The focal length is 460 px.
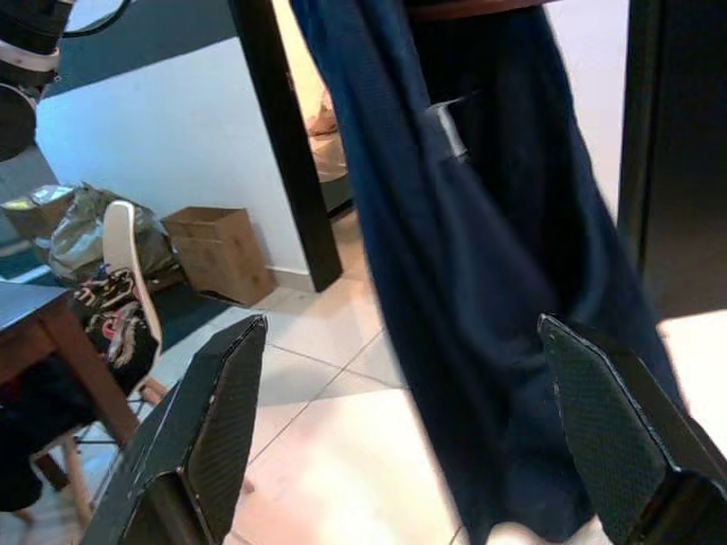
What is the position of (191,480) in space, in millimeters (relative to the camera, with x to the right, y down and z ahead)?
(-26, 33, 68)

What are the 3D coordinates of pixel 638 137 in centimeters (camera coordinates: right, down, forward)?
(57.2, -25.7, 94.9)

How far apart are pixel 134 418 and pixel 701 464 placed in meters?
0.896

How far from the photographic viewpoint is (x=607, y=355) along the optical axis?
8.5 cm

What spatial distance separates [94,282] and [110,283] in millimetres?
34

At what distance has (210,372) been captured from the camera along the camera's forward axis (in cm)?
8.3

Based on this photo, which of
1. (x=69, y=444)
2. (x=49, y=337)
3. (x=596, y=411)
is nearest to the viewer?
(x=596, y=411)

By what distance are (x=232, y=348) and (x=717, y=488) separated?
8.2 centimetres

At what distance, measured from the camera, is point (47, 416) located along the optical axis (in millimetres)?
814

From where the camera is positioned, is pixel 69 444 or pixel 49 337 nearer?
pixel 49 337

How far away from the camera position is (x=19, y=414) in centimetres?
80.7

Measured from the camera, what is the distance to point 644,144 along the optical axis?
957 mm

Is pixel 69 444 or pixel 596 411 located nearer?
pixel 596 411

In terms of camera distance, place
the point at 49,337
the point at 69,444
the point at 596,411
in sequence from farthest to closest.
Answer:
the point at 69,444 > the point at 49,337 > the point at 596,411

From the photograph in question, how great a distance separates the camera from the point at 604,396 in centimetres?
8.2

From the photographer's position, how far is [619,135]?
94.8 centimetres

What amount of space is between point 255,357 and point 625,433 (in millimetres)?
72

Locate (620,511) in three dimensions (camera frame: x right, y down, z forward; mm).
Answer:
(43, 42, 76)

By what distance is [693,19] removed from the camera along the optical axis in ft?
2.915

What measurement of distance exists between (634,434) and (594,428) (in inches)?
0.44

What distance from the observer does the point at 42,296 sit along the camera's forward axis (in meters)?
0.703

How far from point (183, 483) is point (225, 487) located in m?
0.014
